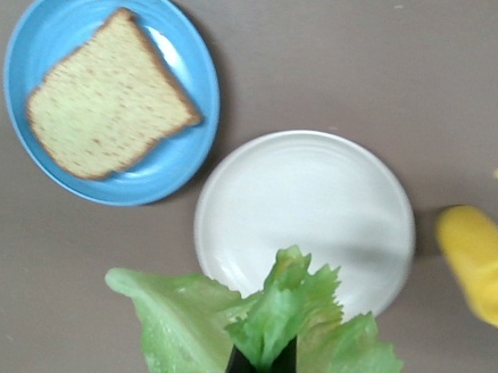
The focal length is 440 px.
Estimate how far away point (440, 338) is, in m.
0.441
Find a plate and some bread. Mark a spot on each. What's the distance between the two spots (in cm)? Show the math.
Plate: at (63, 18), depth ≈ 39.5 cm
Bread: at (110, 100), depth ≈ 39.4 cm
Gap across the image ≈ 8.7 cm
Depth gap = 39.5 - 39.4 = 0.1 cm
Distance = √(gap across the image² + depth gap²) = √(8.7² + 0.1²) = 8.7 cm
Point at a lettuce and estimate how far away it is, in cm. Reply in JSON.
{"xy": [192, 317], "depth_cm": 15.5}
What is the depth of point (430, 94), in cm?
38.6
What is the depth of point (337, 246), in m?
0.420
